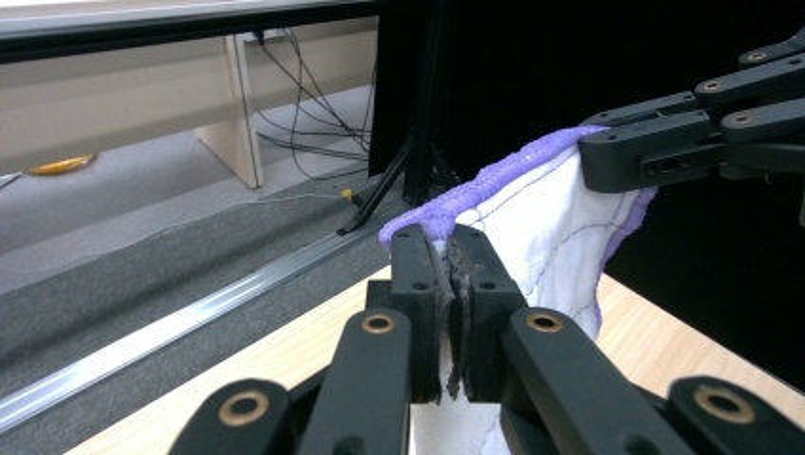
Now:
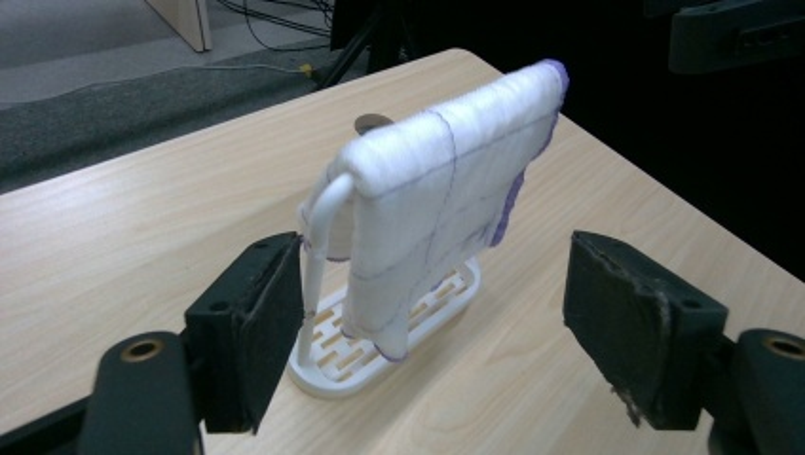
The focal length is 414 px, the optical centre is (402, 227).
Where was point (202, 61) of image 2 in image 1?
[255, 197]
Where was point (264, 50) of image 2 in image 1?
[309, 180]
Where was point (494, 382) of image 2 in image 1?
out of view
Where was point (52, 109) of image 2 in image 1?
[130, 256]
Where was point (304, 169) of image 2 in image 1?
hidden
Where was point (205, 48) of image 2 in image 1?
[258, 184]
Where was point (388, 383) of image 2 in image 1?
out of view
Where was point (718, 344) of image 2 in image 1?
on the gripper
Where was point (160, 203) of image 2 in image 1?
hidden
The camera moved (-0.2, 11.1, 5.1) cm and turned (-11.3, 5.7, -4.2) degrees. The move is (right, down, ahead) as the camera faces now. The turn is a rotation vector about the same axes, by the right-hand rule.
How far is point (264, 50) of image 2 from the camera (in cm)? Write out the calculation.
Match in image 1: (309, 180)
Lens distortion: small
With the camera's turn undone = (309, 180) rotated by (11.3, -5.7, 4.2) degrees = (266, 83)
Shift in y = 83 − 50 = 33 px
Pixels from centre = 83 − 227 = -144 px
Depth = (focal length × move down − pixels from centre × move ahead) ÷ shift = (414 × 11.1 − (-144) × 5.1) ÷ 33 = (4595.4 − (-734.4)) ÷ 33 = 5329.8 ÷ 33 = 161.5 cm
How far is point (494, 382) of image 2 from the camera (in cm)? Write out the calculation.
Match in image 1: out of view, so can't triangulate
Depth by eye ≈ 30.6 cm
